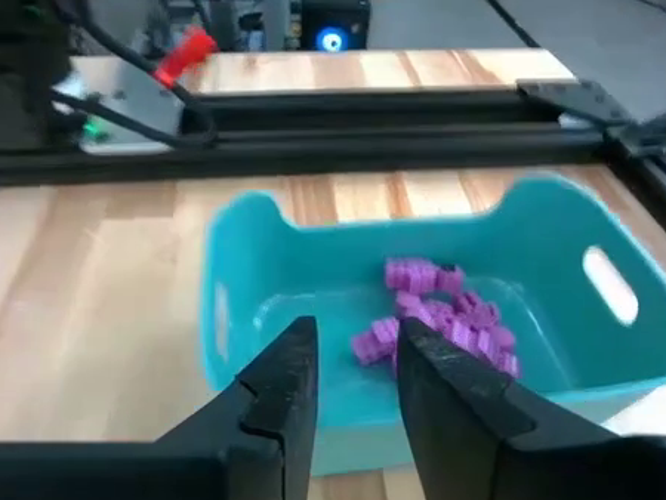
Laterally, the teal tray at [546, 209] lies away from the gripper tips by 9 cm to the right.
The teal tray at [546, 209] has a depth from the camera of 20 cm.
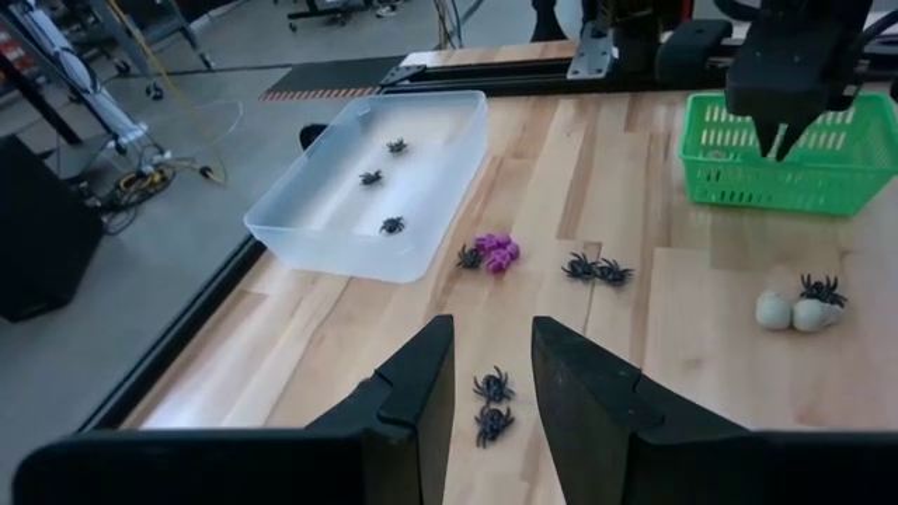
Laterally, the spider at [822, 291] lies away from the gripper tips by 26 cm to the right.
The spider at [822, 291] has a depth from the camera of 32 cm.
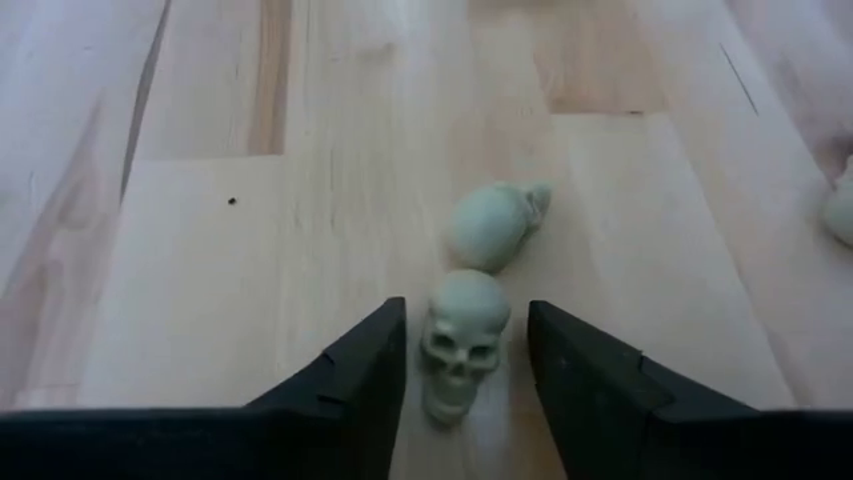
The pale cream-green skull at [465, 338] has a depth from the camera of 10 cm.
